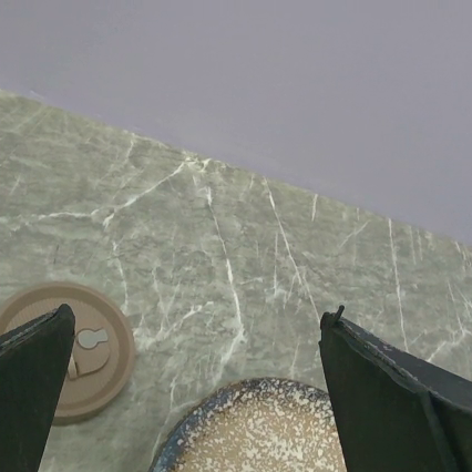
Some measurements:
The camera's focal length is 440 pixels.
The gap between the jaw tips and the beige round lid near (101, 362) is about 22.4 centimetres.
To grasp the speckled plate near (252, 460), the jaws have to slide right.
The along-axis distance from the fingertips to the speckled plate near (252, 460) works out to 2.8 centimetres.
